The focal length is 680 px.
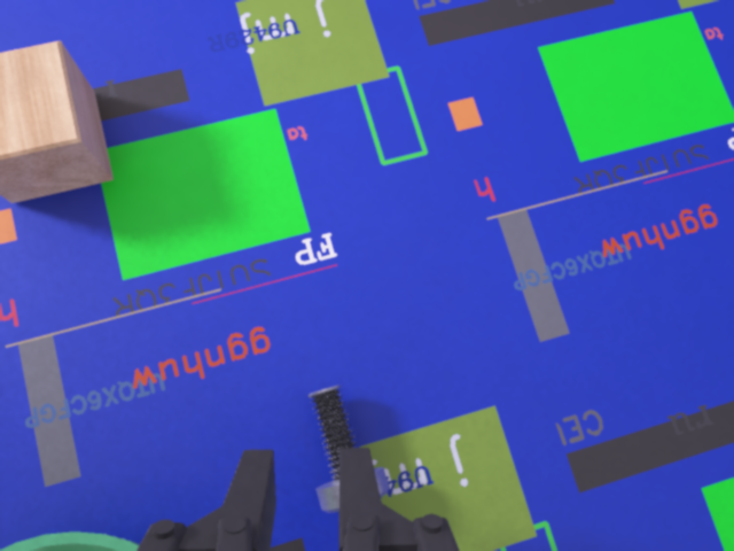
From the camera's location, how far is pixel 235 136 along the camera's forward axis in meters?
0.255

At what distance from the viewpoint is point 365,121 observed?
0.260 metres

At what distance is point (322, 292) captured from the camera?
244mm

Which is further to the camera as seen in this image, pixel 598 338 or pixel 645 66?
pixel 645 66

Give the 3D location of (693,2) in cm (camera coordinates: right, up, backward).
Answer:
(13.5, 11.3, -28.1)

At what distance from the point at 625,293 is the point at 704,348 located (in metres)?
0.035

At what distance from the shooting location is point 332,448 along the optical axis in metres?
0.219

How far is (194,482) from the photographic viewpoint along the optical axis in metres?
0.227

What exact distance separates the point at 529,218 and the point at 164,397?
14.7 cm

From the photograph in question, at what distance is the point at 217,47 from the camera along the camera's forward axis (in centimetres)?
26.2

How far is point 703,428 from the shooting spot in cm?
24.3

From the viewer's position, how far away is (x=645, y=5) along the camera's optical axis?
27.9 centimetres

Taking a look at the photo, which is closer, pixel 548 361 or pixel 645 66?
pixel 548 361

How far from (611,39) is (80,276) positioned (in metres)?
0.224

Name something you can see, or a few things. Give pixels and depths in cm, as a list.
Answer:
- cube (48, 125): 21.3 cm
- bolt (336, 441): 21.9 cm

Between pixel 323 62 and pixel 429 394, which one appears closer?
pixel 429 394

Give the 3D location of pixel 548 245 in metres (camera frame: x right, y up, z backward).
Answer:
(0.068, 0.011, -0.254)

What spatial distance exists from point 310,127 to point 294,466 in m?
0.124
